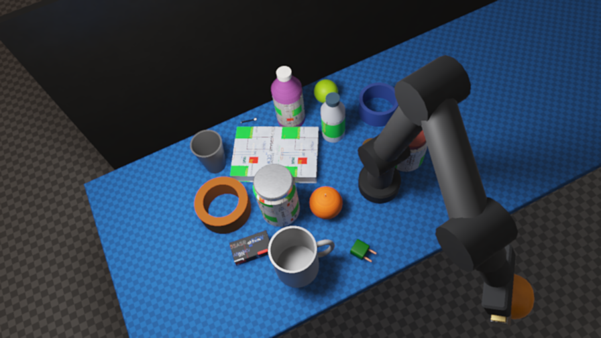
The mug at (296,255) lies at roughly 97.1 cm from the camera.
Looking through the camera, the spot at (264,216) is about 98.9 cm away.
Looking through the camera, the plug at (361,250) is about 94.7 cm away.
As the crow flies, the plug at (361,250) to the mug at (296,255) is 13.1 cm.
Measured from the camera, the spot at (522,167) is 103.1 cm away.
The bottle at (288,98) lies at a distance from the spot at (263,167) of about 18.3 cm.
